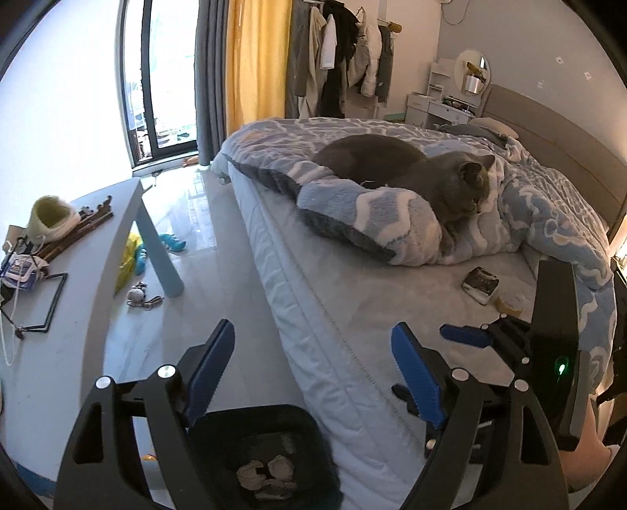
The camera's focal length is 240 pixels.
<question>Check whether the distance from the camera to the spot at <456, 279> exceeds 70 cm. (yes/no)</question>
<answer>no</answer>
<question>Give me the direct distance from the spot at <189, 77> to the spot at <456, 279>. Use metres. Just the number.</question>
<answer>2.211</answer>
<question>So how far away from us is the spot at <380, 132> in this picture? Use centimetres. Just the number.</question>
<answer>84.8</answer>
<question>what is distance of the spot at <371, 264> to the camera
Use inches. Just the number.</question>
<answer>13.6</answer>
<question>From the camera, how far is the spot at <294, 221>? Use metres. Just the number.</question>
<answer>0.435</answer>
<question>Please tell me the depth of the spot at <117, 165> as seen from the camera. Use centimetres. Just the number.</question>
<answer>127.8</answer>
